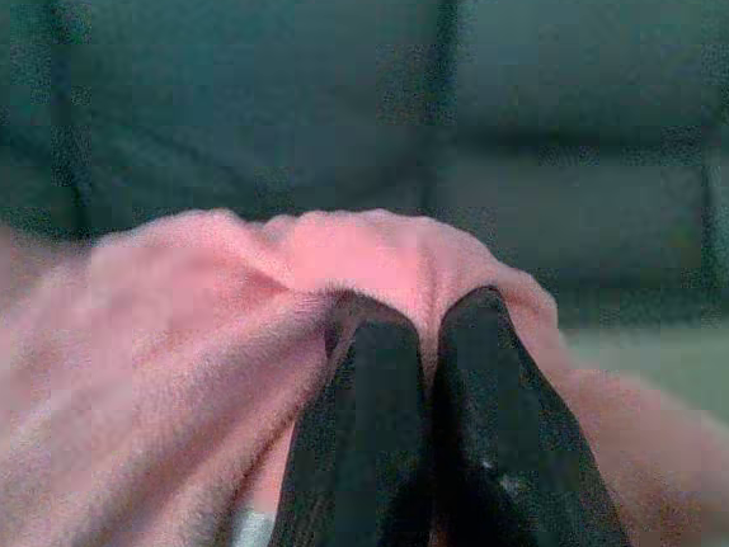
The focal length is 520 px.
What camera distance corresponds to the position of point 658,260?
0.83 meters

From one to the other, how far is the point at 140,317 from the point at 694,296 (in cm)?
95.1

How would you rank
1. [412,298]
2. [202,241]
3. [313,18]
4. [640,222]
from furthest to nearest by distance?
1. [640,222]
2. [313,18]
3. [202,241]
4. [412,298]

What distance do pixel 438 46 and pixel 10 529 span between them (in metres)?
0.73

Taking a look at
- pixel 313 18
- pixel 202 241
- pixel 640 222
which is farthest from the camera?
pixel 640 222

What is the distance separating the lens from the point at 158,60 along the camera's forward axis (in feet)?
2.03

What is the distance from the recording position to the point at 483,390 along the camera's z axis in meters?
0.07

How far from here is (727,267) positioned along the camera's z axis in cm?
86.2

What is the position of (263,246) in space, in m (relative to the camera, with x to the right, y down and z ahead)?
(-0.022, -0.006, 0.116)

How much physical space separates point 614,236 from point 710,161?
22.4 cm

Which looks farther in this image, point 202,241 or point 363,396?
point 202,241

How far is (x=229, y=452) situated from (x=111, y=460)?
18mm

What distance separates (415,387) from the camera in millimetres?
65

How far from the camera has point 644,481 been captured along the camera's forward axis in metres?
0.08

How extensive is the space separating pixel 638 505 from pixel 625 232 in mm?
839

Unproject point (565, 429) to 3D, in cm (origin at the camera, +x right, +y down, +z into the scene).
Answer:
(2.5, 1.9, 6.3)

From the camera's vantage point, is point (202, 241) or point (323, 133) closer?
point (202, 241)

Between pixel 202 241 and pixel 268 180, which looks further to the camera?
pixel 268 180

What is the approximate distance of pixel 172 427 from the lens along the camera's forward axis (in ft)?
0.28

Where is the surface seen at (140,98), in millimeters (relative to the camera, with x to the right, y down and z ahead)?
(-273, -214, 632)

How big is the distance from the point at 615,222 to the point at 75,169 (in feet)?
2.59

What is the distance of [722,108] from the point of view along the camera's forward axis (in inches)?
31.87

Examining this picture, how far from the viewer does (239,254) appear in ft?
0.39
